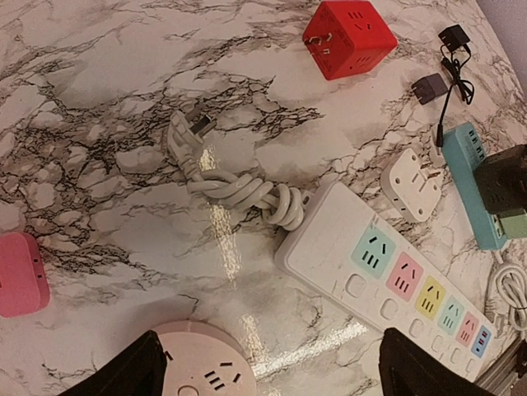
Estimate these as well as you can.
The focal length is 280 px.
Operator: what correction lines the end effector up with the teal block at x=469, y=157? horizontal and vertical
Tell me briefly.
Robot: Adjust 9.0 in right and 1.0 in up.
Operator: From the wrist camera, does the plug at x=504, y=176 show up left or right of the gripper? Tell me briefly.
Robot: Right, no doubt.
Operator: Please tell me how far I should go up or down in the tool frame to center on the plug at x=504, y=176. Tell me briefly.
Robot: It's 0.9 in up.
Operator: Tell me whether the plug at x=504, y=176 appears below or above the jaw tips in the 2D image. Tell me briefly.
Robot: In the 2D image, the plug at x=504, y=176 is above the jaw tips.
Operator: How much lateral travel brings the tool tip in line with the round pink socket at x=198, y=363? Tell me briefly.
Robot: Estimate: 1.9 in left.
